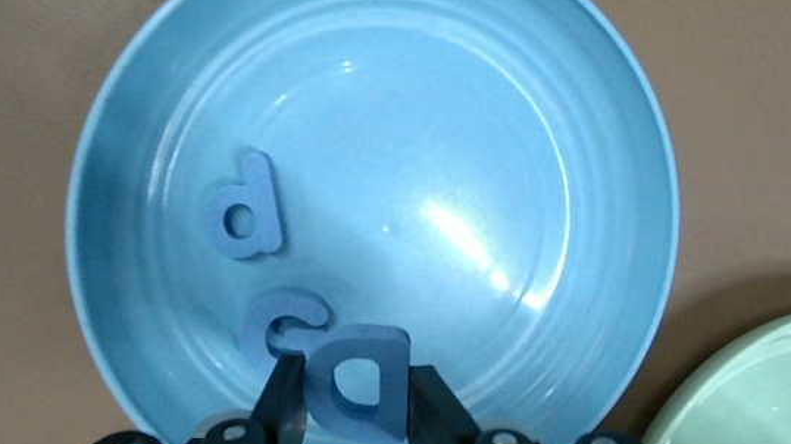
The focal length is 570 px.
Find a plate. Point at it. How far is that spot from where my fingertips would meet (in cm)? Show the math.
Where the fingertips would meet: at (361, 405), depth ~ 16.4 cm
Plate: at (456, 121), depth ~ 20.5 cm
Forward = object depth - fingertip depth = 20.5 - 16.4 = 4.1 cm
Right of the fingertips ~ 3.2 cm
Down from the fingertips ~ -8.7 cm
Total distance = sqrt(forward**2 + right**2 + down**2) = sqrt(4.1**2 + 3.2**2 + (-8.7)**2) = 10.1 cm
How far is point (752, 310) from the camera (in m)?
0.241
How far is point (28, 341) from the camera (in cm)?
19.1
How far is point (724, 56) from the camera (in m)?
0.226
